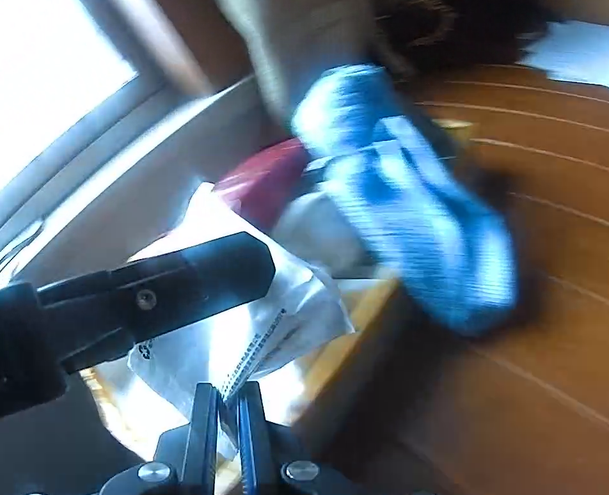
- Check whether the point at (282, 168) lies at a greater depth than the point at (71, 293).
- yes
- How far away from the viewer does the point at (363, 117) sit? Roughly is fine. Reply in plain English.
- Maybe 0.21 m.
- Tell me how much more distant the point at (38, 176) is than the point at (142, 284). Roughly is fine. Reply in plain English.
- Estimated 0.33 m.
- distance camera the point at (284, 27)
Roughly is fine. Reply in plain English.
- I'd say 0.37 m.
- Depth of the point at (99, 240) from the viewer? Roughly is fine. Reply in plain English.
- 0.38 m, roughly.
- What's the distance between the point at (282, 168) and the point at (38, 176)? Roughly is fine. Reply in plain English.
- It comes to 0.37 m.
